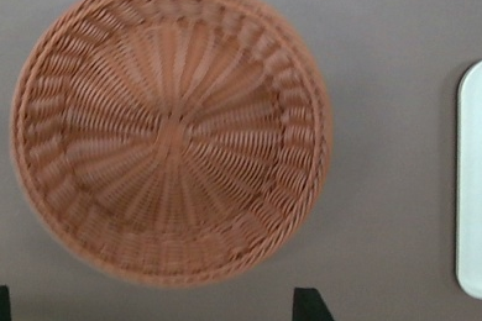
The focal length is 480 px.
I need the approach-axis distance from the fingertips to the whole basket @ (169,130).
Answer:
319 mm
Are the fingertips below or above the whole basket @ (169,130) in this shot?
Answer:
below
